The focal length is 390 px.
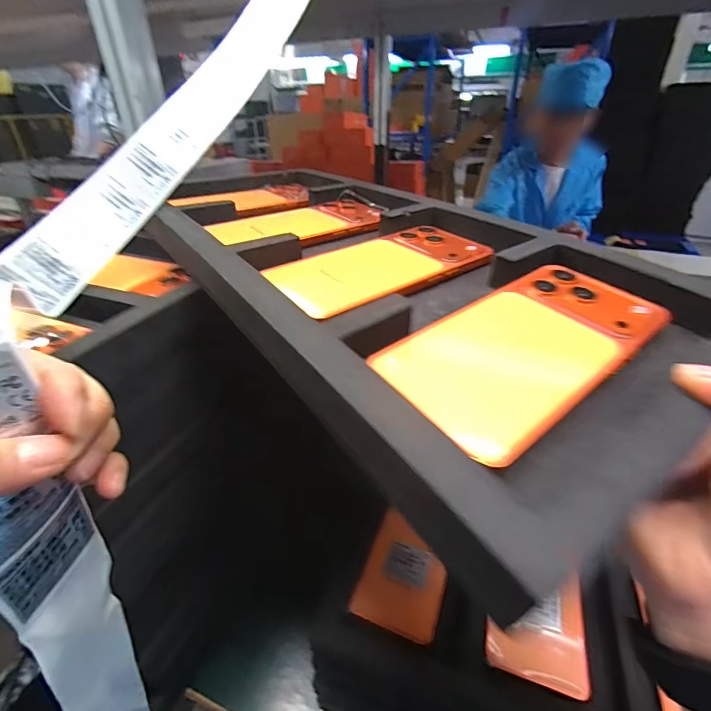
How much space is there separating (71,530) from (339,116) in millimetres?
1578

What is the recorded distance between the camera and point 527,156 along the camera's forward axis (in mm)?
1393

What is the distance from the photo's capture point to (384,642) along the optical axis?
13.32 inches

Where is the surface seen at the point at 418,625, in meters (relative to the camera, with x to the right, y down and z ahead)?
(0.053, 0.231, 0.336)

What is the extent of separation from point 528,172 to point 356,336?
4.972 ft

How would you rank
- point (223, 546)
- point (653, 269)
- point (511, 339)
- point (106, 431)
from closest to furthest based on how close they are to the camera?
point (106, 431) → point (511, 339) → point (653, 269) → point (223, 546)

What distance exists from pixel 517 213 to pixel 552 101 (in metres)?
0.35

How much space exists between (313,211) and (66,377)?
276 mm

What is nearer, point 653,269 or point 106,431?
point 106,431

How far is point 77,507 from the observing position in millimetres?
168

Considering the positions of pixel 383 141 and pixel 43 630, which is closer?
pixel 43 630

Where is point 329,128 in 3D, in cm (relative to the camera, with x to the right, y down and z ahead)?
(-9.6, -82.5, 143.0)

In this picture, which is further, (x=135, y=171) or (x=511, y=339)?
(x=135, y=171)

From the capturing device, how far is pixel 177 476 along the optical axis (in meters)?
0.30

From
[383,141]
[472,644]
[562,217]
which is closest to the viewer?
[472,644]

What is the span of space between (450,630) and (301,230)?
0.36 meters

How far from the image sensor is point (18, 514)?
13.9 cm

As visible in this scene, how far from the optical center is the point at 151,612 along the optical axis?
0.997ft

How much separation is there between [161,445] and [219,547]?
141mm

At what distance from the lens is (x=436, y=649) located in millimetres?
328

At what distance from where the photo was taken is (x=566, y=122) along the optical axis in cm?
132.4

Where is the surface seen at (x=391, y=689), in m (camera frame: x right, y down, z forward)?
(0.030, 0.283, 0.333)

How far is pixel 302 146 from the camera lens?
4.781 feet
